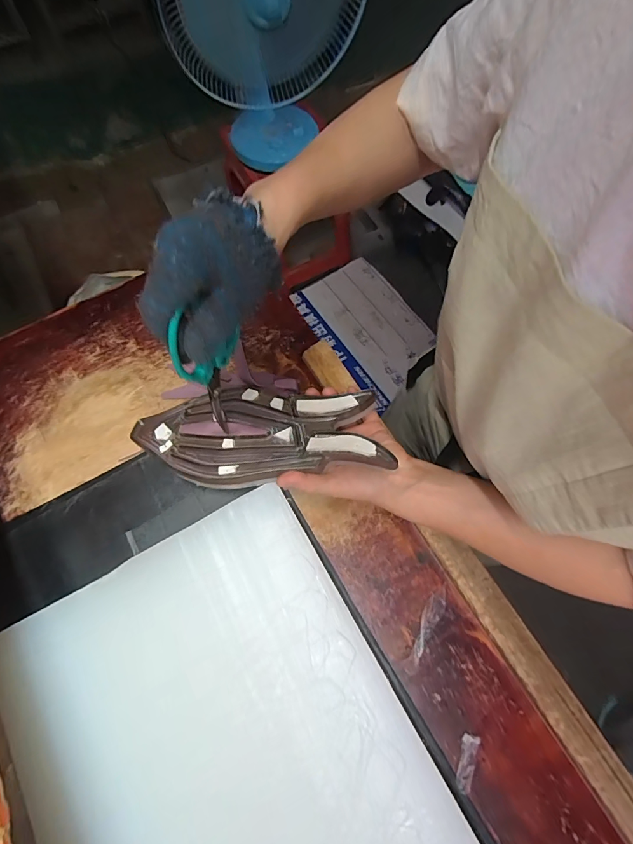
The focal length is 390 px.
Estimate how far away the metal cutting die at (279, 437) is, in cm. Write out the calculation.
Endpoints: (130, 435), (376, 402)
Real size ≈ 25.5 cm
Apparent size = sqrt((376 - 130)^2 + (435 - 402)^2) = 248 px
Depth = focal length * real size / apparent size = 390 * 25.5 / 248 = 40.1 cm
